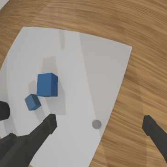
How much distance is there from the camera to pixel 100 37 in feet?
0.789

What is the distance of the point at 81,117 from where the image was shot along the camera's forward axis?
0.211 metres

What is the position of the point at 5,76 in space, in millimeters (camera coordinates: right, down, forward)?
(-281, -23, 290)

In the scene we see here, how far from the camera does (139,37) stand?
22.1 centimetres

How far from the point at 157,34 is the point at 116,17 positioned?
0.439ft

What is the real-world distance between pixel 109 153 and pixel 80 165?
0.257 feet

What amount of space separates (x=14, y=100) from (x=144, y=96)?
350 mm

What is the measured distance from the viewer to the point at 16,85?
269 millimetres

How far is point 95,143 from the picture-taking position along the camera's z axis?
0.634 ft

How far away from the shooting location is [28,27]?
31.7cm

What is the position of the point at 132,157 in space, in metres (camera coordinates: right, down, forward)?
(0.105, 0.171, 0.169)

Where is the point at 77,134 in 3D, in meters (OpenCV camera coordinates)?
(-0.016, 0.112, 0.206)

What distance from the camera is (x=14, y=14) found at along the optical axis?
165.3 centimetres

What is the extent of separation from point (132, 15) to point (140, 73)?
194mm

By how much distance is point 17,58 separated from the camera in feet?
0.951

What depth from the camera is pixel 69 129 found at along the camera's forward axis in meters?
0.212
